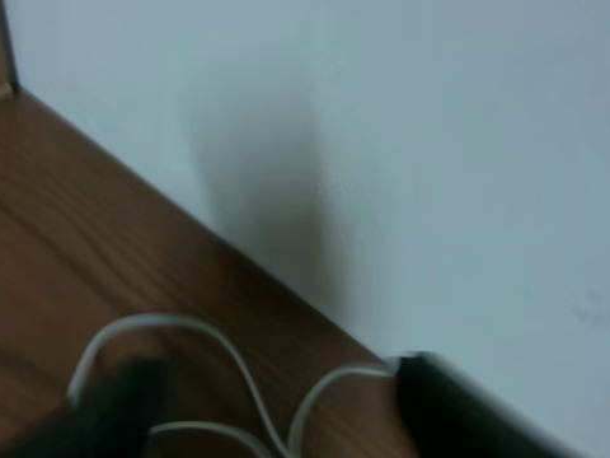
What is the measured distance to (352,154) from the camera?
0.191 metres

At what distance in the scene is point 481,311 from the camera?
8.29 inches

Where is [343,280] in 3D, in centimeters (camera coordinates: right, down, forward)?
(2.3, 3.1, 24.8)

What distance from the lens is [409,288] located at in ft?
0.737

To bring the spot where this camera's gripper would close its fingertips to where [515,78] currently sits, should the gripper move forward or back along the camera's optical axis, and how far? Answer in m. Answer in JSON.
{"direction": "forward", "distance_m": 0.048}

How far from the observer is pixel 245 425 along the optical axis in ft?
0.742

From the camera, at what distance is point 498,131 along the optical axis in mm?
156

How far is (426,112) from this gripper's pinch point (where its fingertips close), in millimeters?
118

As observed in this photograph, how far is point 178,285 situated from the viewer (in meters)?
0.256

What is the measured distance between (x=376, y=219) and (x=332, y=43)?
85 mm

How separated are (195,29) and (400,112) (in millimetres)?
103

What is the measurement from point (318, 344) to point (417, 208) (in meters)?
0.125

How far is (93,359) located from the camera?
21.3 centimetres

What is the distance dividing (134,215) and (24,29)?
0.435 ft

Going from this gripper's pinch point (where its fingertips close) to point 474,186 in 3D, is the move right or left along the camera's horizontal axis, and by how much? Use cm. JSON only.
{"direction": "right", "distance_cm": 7.5}

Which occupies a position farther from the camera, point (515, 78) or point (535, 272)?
point (535, 272)

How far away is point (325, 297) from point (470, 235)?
0.107 m

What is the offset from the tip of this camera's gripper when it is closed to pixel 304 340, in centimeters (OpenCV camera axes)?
(0.5, 3.9, 17.4)

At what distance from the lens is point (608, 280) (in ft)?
0.557

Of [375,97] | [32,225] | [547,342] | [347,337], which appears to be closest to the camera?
[375,97]

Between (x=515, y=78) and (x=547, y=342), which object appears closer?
(x=515, y=78)

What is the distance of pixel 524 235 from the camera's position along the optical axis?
0.176 m

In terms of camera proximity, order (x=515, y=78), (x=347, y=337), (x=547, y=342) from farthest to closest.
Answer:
1. (x=347, y=337)
2. (x=547, y=342)
3. (x=515, y=78)

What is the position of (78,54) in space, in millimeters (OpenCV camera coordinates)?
(-136, -104, 238)

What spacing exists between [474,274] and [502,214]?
37 mm

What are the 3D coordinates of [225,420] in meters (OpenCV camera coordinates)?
(-0.044, 0.105, 0.224)
